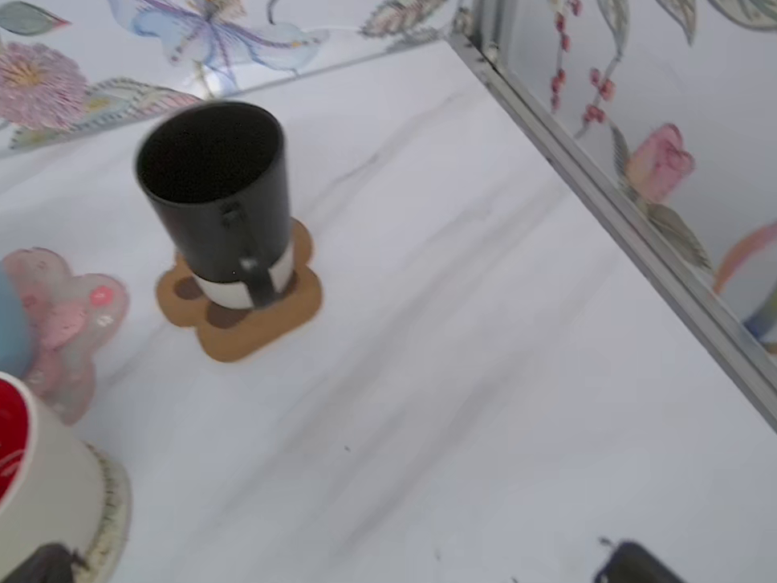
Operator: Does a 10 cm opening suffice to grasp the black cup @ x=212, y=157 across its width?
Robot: yes
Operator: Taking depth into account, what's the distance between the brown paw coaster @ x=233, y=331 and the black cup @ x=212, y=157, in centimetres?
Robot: 10.8 cm
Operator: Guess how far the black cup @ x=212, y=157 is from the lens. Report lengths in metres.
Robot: 0.354 m
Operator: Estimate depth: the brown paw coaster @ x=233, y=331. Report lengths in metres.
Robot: 0.359 m
